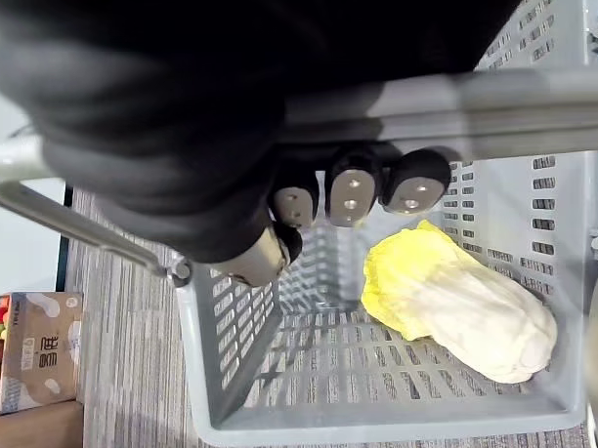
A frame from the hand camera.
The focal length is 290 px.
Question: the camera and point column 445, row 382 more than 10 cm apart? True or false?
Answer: true

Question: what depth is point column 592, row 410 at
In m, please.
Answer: approximately 0.149 m

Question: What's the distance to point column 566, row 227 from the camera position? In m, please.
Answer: approximately 0.179 m

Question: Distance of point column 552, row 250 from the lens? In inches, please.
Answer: approximately 7.6 in

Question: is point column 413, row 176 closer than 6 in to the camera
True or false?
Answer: true

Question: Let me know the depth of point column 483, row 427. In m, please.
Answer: approximately 0.173 m

